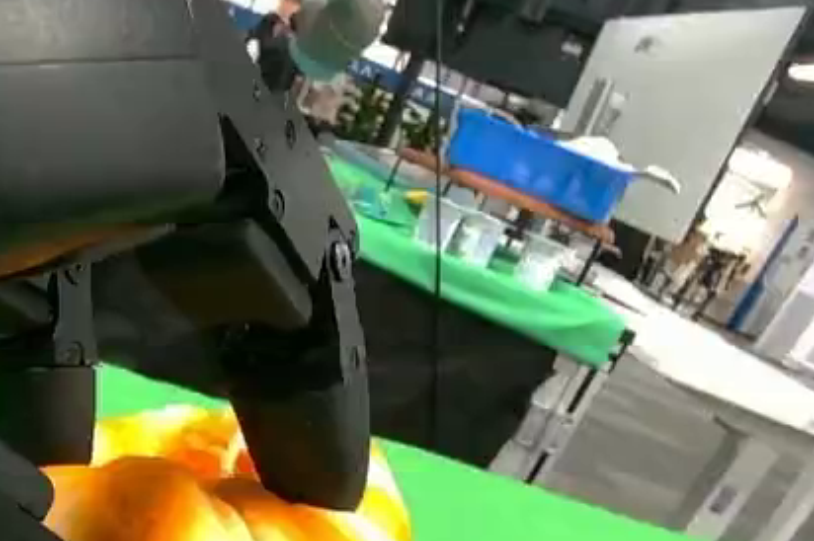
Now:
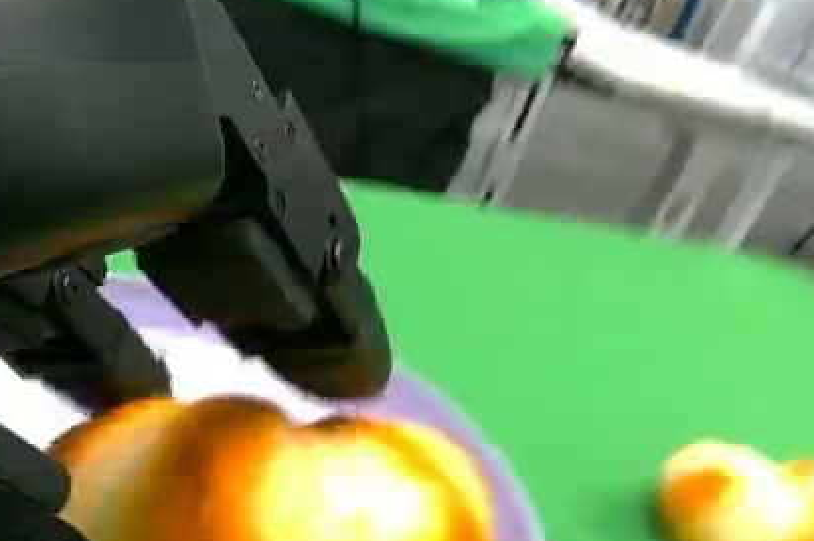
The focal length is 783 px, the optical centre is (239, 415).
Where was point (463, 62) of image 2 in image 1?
[528, 338]
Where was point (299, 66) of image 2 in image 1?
[380, 322]
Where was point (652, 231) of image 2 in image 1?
[700, 515]
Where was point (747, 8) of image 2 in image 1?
[805, 310]
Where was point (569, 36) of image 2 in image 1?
[628, 335]
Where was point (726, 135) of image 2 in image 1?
[776, 433]
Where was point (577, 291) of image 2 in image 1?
out of view
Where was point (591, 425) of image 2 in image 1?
out of view
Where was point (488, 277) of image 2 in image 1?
out of view
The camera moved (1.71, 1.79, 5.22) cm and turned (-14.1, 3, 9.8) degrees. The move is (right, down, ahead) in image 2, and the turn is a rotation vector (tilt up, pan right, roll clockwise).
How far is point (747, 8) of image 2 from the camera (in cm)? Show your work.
In image 1: (805, 310)
Lens distortion: too large to triangulate
Estimated depth ≈ 486.4 cm
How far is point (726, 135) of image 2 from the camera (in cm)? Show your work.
In image 1: (776, 433)
Lens distortion: too large to triangulate
Estimated depth ≈ 107.0 cm
